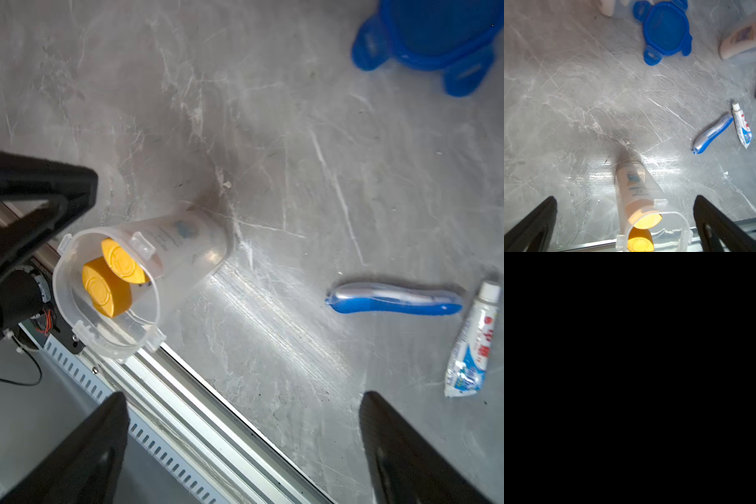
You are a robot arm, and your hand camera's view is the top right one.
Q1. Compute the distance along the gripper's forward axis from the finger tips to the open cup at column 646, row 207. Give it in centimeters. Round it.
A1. Looks like 4 centimeters.

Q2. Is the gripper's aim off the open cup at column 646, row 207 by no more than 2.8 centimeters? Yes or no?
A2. No.

